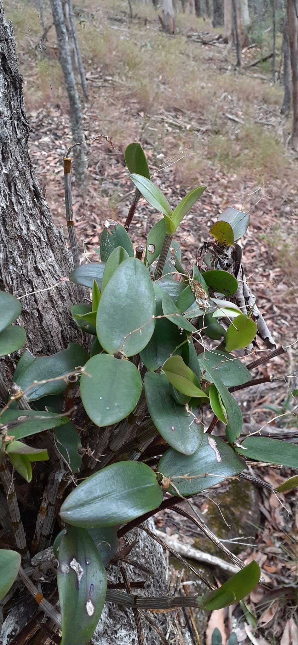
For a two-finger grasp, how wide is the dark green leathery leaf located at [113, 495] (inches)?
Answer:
about 2.1 inches
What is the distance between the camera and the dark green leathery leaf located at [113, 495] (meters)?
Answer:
about 0.418 meters
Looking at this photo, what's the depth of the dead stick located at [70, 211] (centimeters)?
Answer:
about 63.8 centimeters
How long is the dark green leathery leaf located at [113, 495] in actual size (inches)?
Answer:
about 3.7 inches
